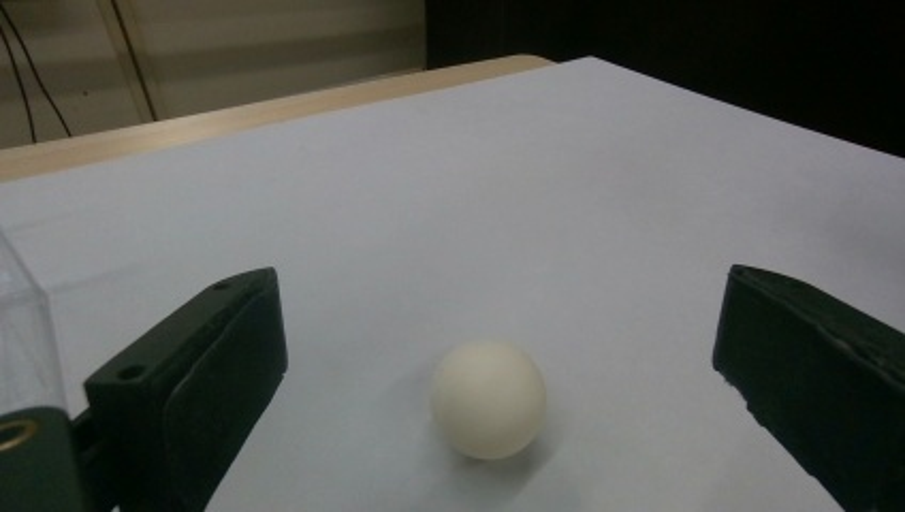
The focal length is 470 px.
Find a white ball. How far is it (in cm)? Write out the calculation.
Pixel: (487, 389)
Endpoints: (488, 342), (488, 459)
Apparent size = 459 - 342 = 117 px
True size ~ 3.7 cm
Depth = focal length * true size / apparent size = 470 * 3.7 / 117 = 14.9 cm
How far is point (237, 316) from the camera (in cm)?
7.2
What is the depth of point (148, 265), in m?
0.228
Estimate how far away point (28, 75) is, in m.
1.079
